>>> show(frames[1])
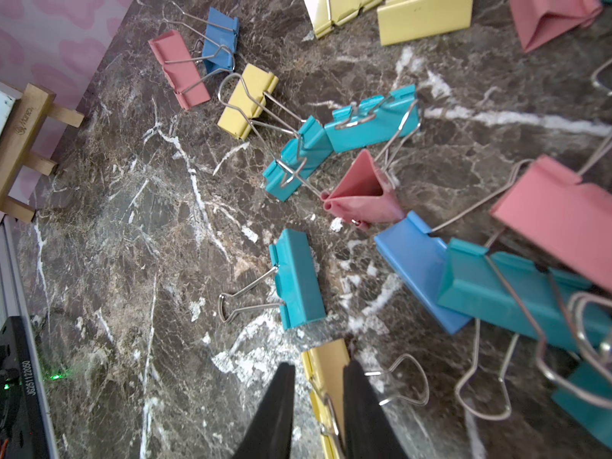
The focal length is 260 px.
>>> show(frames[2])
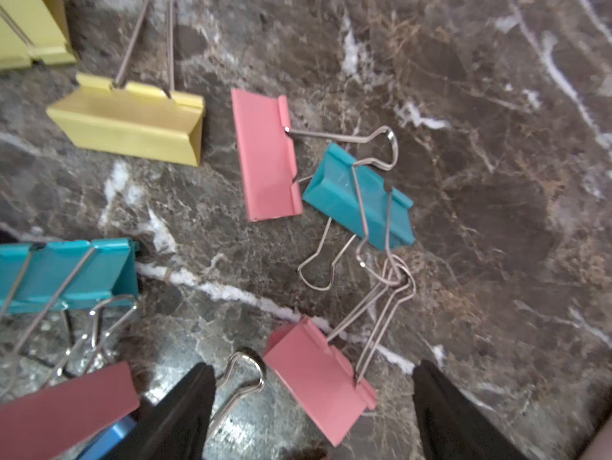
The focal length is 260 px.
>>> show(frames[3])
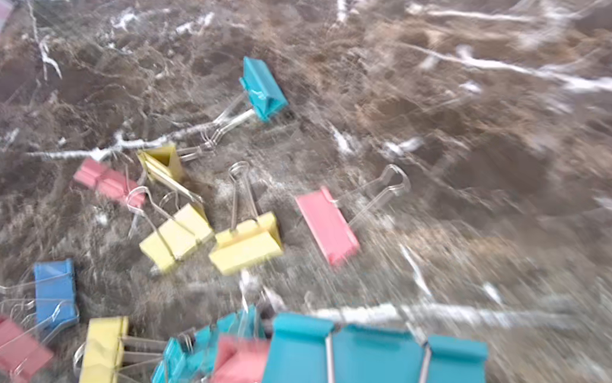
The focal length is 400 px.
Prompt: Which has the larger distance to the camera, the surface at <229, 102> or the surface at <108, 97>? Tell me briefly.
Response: The more distant is the surface at <108, 97>.

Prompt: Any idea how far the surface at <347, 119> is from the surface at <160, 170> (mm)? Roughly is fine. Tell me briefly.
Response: The distance is about 155 millimeters.

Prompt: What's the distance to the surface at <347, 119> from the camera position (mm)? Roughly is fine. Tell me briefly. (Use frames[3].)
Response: 328 millimeters or so.

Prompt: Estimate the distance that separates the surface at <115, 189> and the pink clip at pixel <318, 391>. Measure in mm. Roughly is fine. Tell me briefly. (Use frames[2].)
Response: Around 123 millimeters, point to point.

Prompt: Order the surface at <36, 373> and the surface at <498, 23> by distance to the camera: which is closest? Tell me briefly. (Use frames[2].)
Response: the surface at <36, 373>

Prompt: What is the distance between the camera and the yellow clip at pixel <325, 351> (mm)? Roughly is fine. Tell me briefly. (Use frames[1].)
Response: About 127 millimeters from the camera.

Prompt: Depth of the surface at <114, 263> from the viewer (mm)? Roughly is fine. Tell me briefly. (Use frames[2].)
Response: Around 108 millimeters.

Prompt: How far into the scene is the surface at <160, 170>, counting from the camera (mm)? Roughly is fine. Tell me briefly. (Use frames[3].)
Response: Close to 340 millimeters.

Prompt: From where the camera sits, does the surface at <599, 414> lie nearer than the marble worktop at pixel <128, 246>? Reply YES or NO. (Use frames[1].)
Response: YES

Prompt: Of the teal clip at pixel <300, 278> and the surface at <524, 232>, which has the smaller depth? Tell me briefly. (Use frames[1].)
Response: It's the surface at <524, 232>.

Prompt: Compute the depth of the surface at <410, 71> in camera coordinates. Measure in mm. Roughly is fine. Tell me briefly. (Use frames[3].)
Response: Around 318 millimeters.

